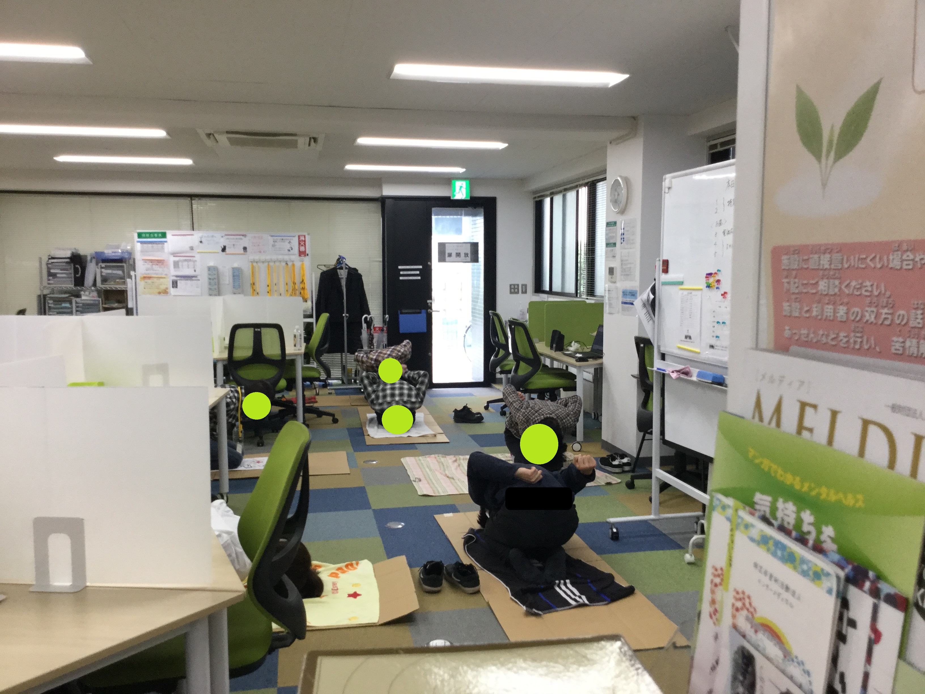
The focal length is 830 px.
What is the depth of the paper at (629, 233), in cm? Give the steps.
Opposite edges: (628, 218), (628, 249)
Physical size ~ 21.8 cm
Size in pixels = 249 - 218 = 31 px
Depth = focal length * physical size / size in pixels = 830 * 21.8 / 31 = 583.7 cm
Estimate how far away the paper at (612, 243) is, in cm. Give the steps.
Opposite edges: (611, 220), (611, 260)
Physical size ~ 30.4 cm
Size in pixels = 260 - 220 = 40 px
Depth = focal length * physical size / size in pixels = 830 * 30.4 / 40 = 630.8 cm
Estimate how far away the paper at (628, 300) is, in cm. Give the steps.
Opposite edges: (629, 288), (628, 315)
Physical size ~ 19.5 cm
Size in pixels = sqrt((629 - 628)**2 + (315 - 288)**2) = 27 px
Depth = focal length * physical size / size in pixels = 830 * 19.5 / 27 = 599.4 cm
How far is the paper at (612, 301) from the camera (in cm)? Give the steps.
Opposite edges: (612, 283), (611, 314)
Physical size ~ 23.6 cm
Size in pixels = sqrt((612 - 611)**2 + (314 - 283)**2) = 31 px
Depth = focal length * physical size / size in pixels = 830 * 23.6 / 31 = 631.9 cm
